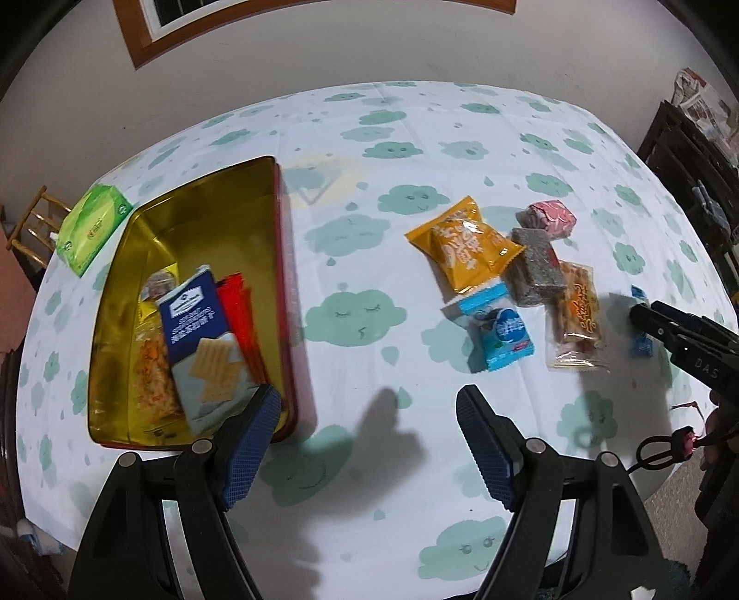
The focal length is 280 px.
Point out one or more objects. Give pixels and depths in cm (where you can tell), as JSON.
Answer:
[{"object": "orange snack bag", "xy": [153, 374], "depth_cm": 16.1}, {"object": "gold tin", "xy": [282, 259], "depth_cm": 16.7}, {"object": "wooden chair", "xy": [33, 222]}, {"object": "green tissue pack", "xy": [93, 226]}, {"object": "blue cracker pack", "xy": [199, 323], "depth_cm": 16.9}, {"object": "orange packet", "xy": [462, 245], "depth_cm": 19.9}]

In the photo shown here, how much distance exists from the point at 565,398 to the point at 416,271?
151mm

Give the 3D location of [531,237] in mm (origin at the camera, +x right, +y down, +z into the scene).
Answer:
(130, -60, 195)

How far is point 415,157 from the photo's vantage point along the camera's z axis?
282mm

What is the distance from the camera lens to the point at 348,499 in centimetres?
14.7

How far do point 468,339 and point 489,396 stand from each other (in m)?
0.042

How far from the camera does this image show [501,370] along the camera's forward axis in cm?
17.7

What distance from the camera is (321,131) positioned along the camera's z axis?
32.0cm

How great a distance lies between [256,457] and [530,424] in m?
0.168

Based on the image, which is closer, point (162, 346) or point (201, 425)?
point (201, 425)

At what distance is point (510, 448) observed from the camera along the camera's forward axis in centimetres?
6.9

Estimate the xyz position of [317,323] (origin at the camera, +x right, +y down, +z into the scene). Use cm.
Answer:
(-3.6, 0.7, 19.9)

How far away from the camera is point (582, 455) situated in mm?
143

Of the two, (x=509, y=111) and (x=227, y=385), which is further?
(x=509, y=111)

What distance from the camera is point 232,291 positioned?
199 mm

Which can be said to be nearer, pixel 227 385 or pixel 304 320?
pixel 227 385

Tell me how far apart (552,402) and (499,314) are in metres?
0.078

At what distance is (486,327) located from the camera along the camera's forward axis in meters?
0.177
